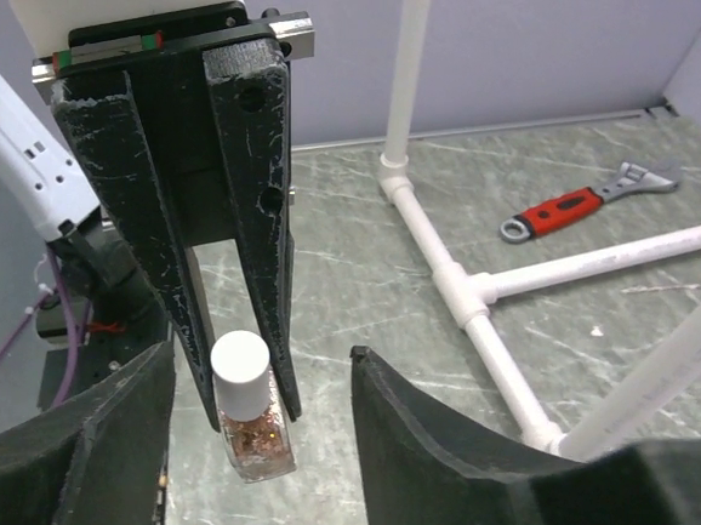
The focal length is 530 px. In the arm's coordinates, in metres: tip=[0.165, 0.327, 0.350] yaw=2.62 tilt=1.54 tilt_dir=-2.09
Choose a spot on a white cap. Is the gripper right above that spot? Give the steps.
White cap: at (239, 357)
Going straight down, the gripper lands at: (259, 354)
Error right in the picture ≈ -0.005 m
Error up in the picture ≈ -0.006 m
Picture right, in the arm's axes = (cos(yaw), sin(yaw)) = (cos(2.62), sin(2.62)) = (-0.867, 0.498)
Picture up, in the arm's axes = (-sin(yaw), cos(yaw)) = (-0.498, -0.867)
Move = error right × picture right + error up × picture up = -0.005 × (-0.867, 0.498) + (-0.006) × (-0.498, -0.867) = (0.007, 0.003) m
Target = tip + move = (0.165, 0.327) + (0.007, 0.003) = (0.172, 0.330) m
Length of the move = √(0.007² + 0.003²) = 0.008 m
Lined up (within 0.02 m)? 0.008 < 0.02, so yes
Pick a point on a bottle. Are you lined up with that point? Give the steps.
Bottle: at (254, 423)
Going straight down, the gripper lands at: (259, 354)
Error right in the picture ≈ -0.004 m
Error up in the picture ≈ -0.008 m
Picture right, in the arm's axes = (cos(yaw), sin(yaw)) = (cos(2.62), sin(2.62)) = (-0.867, 0.498)
Picture up, in the arm's axes = (-sin(yaw), cos(yaw)) = (-0.498, -0.867)
Move = error right × picture right + error up × picture up = -0.004 × (-0.867, 0.498) + (-0.008) × (-0.498, -0.867) = (0.007, 0.005) m
Target = tip + move = (0.165, 0.327) + (0.007, 0.005) = (0.172, 0.332) m
Length of the move = √(0.007² + 0.005²) = 0.009 m
Lined up (within 0.02 m)? 0.009 < 0.02, so yes
